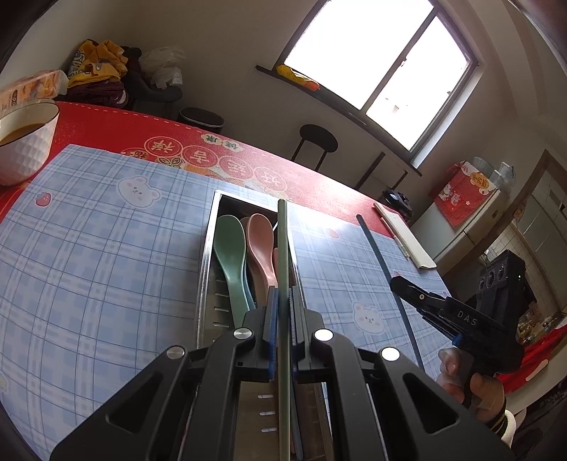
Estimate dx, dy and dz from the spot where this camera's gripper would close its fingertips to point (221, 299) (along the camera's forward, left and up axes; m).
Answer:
(0.066, 0.057, -0.025)

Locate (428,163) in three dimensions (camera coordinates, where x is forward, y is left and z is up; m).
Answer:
(1.517, -1.285, 0.632)

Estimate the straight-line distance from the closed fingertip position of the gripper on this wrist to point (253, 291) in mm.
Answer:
78

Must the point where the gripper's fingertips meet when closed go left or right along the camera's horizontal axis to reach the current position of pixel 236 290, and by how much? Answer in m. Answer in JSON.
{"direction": "left", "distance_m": 0.040}

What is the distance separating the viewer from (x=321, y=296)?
0.266 meters

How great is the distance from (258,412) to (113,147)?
1.316 ft

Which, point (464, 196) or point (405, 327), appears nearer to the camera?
point (405, 327)

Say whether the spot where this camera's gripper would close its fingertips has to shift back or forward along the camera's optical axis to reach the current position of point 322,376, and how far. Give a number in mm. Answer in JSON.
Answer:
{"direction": "back", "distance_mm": 65}

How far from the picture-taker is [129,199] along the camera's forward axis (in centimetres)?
21.4

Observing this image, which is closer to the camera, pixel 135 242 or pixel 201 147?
pixel 135 242

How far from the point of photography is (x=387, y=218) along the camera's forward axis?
0.602 metres

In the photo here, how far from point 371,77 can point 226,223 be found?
1514 millimetres

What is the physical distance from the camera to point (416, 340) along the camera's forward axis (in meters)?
0.292

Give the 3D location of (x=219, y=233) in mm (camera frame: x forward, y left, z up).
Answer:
(228, 67, 2)

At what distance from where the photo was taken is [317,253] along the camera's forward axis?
1.071 feet

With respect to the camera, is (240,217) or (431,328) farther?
(431,328)

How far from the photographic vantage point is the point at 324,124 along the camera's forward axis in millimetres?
1176

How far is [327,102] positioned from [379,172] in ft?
2.341

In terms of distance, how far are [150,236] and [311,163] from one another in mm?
1252

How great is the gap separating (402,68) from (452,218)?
4.188 ft

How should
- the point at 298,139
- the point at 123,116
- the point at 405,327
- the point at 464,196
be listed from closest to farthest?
the point at 405,327 < the point at 123,116 < the point at 298,139 < the point at 464,196

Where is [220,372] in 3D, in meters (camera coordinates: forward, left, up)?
(0.058, 0.020, -0.044)

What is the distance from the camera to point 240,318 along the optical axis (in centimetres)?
16.9

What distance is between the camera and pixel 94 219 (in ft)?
0.556

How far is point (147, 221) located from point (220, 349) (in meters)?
0.197

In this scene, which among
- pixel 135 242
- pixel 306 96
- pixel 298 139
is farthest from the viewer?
pixel 298 139

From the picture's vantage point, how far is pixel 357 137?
128.1 cm
